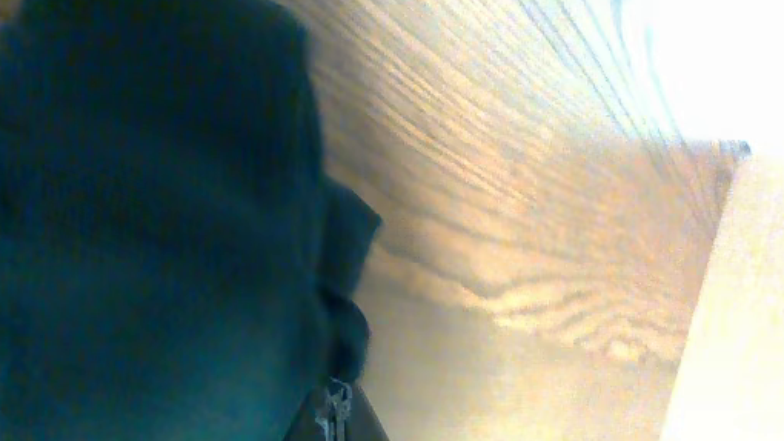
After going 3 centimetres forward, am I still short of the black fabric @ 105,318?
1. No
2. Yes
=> 2.
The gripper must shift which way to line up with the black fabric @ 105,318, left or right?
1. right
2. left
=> 2.
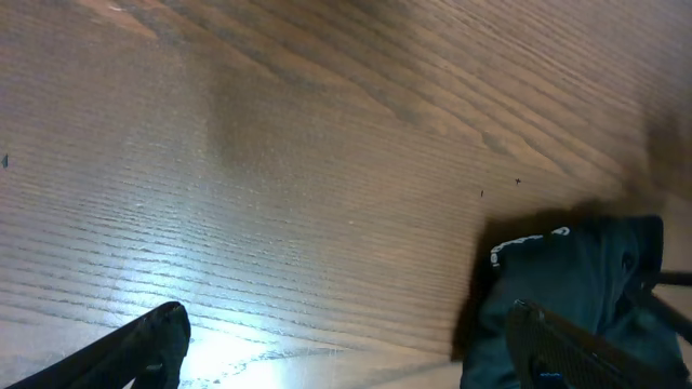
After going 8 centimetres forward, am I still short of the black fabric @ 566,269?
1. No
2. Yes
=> 2.
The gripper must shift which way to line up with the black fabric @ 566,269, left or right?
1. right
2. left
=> 1.
